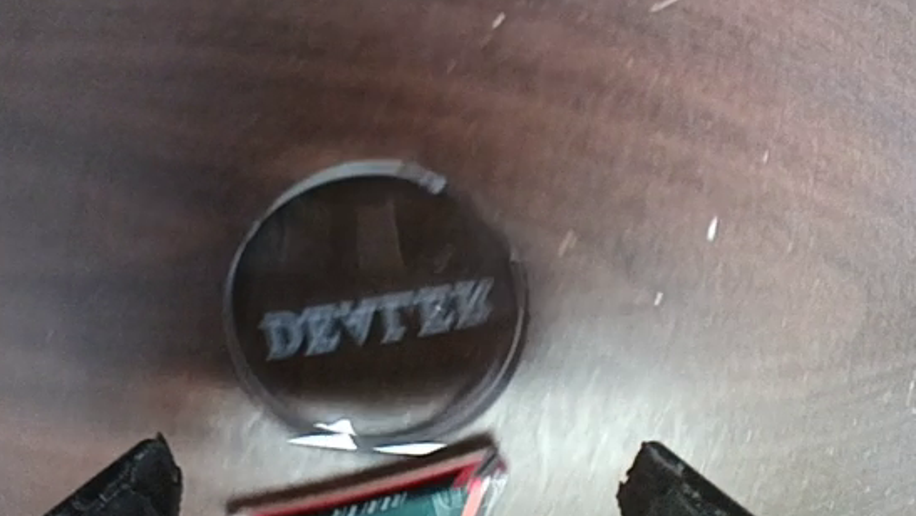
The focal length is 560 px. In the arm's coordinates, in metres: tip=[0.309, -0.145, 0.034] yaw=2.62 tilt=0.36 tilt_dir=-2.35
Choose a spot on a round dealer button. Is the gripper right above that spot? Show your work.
Round dealer button: pixel (374, 307)
Going straight down, the gripper lands at: (389, 417)
Error right in the picture ≈ -0.004 m
Error up in the picture ≈ 0.027 m
Picture right, in the arm's axes = (cos(yaw), sin(yaw)) = (cos(2.62), sin(2.62)) = (-0.867, 0.498)
Picture up, in the arm's axes = (-sin(yaw), cos(yaw)) = (-0.498, -0.867)
Move = error right × picture right + error up × picture up = -0.004 × (-0.867, 0.498) + 0.027 × (-0.498, -0.867) = (-0.010, -0.025) m
Target = tip + move = (0.309, -0.145) + (-0.010, -0.025) = (0.299, -0.170) m
Distance to move = √((-0.010)² + (-0.025)²) = 0.027 m
Lined up (within 0.02 m)? 0.027 ≥ 0.02, so no
